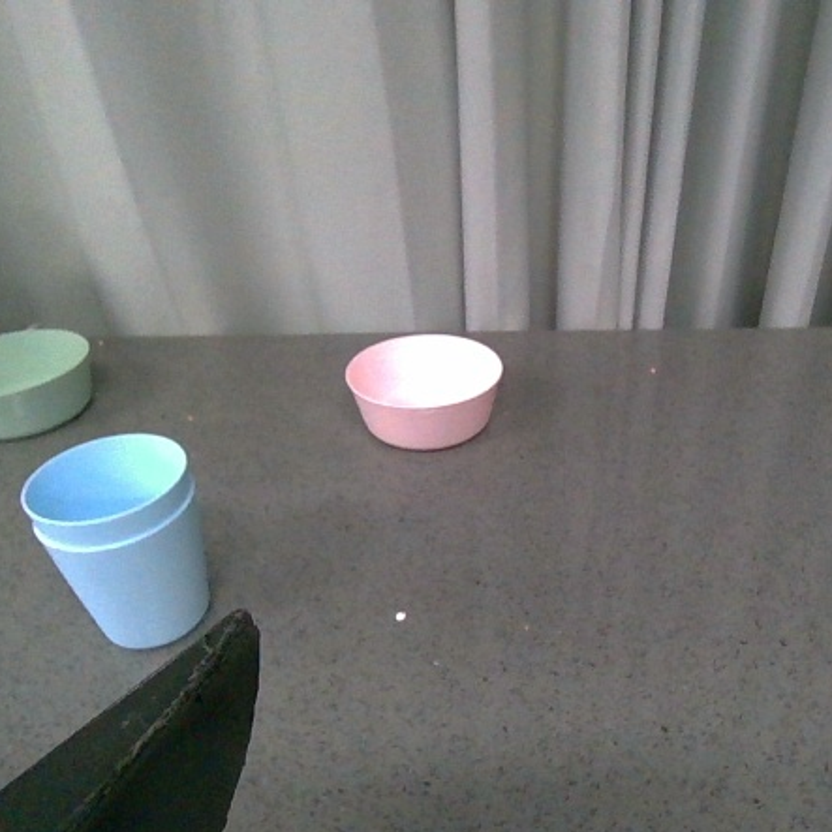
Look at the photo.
Looking down the gripper's axis, the fingertips are behind the blue cup by two hundred fifteen millimetres.
Relative to the gripper, the blue cup is on the left.
